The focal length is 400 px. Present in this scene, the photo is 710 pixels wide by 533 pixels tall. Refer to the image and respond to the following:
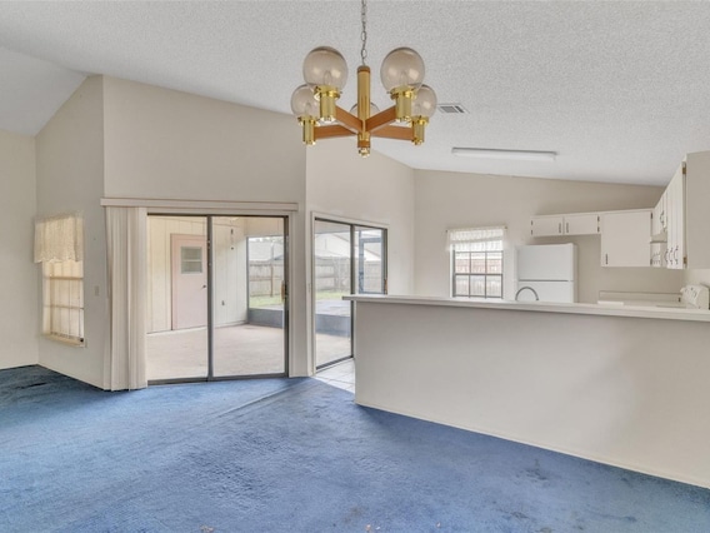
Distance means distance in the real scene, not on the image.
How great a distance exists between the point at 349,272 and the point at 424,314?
2.21 meters

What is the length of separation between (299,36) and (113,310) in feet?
11.2

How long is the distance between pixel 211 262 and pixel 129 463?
2.34 metres

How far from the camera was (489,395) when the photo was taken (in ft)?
10.1

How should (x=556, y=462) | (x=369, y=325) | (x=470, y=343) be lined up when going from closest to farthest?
(x=556, y=462), (x=470, y=343), (x=369, y=325)

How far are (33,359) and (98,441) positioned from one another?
11.2 ft

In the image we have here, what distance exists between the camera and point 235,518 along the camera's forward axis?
2.16 meters

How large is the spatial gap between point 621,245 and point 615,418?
3.01 m

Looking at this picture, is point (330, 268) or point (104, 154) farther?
point (330, 268)

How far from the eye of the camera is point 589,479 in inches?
95.0

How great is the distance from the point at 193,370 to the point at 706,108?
17.3 feet

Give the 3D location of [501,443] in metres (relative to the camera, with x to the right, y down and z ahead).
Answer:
(1.10, 1.33, 2.93)

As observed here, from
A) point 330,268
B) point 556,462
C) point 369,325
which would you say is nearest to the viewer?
point 556,462

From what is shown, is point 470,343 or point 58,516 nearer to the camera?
point 58,516

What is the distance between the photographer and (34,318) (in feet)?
18.4

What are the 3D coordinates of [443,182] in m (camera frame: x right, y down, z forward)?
(1.49, -1.42, 6.60)

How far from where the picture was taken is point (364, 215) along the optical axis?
5612 mm

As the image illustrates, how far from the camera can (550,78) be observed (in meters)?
2.50

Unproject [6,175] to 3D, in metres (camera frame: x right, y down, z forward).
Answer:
(-4.55, -1.19, 5.37)

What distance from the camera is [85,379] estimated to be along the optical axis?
474 centimetres

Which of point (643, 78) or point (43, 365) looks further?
point (43, 365)

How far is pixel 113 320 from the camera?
4.37 meters

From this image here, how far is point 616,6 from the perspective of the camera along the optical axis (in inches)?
67.3
